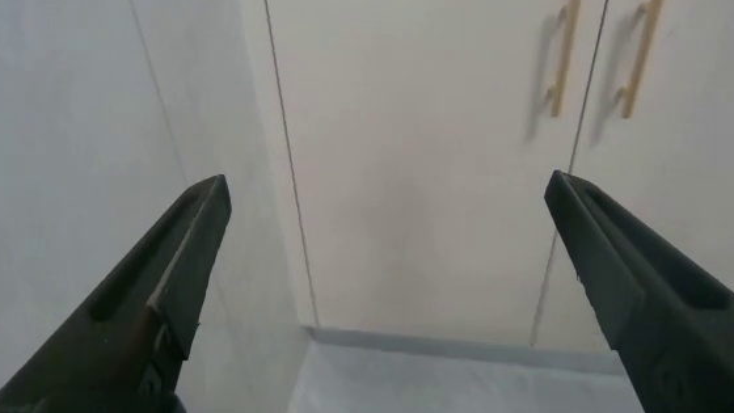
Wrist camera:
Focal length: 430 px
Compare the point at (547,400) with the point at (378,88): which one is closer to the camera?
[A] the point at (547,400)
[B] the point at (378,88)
[B] the point at (378,88)
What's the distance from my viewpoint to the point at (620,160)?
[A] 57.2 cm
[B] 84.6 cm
[A] 57.2 cm
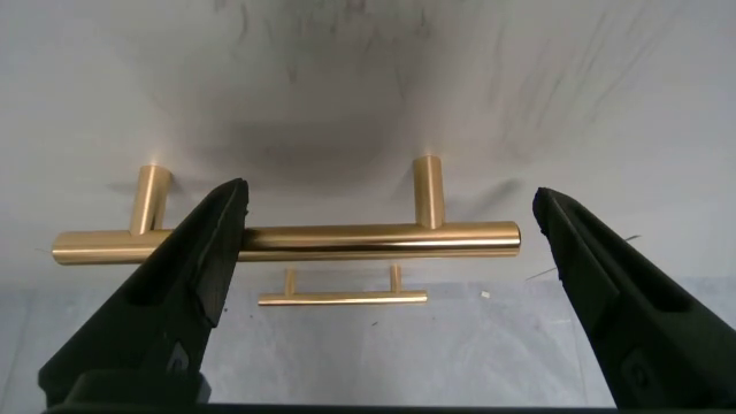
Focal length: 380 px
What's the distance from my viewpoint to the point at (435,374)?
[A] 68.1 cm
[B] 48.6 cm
[B] 48.6 cm
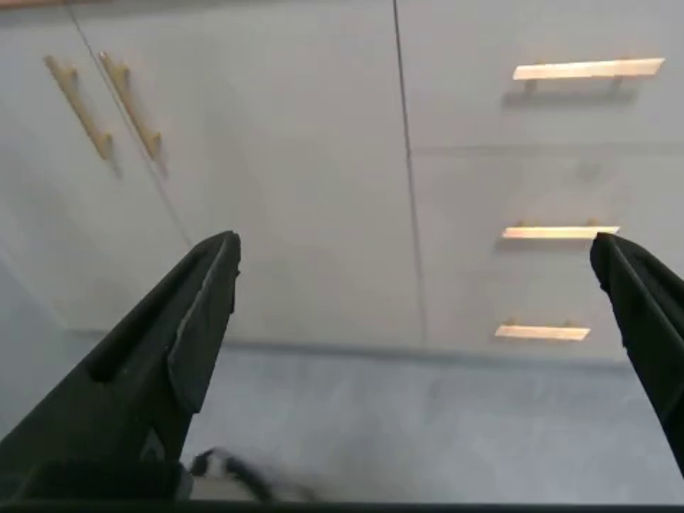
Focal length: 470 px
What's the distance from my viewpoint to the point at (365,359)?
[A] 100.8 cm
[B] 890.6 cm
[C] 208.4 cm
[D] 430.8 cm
[A] 100.8 cm
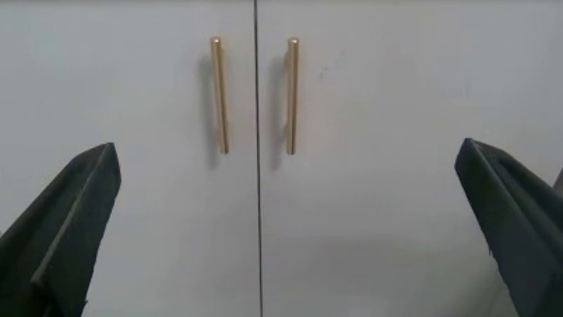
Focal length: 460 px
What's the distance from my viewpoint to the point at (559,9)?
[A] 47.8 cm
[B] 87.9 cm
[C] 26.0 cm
[A] 47.8 cm
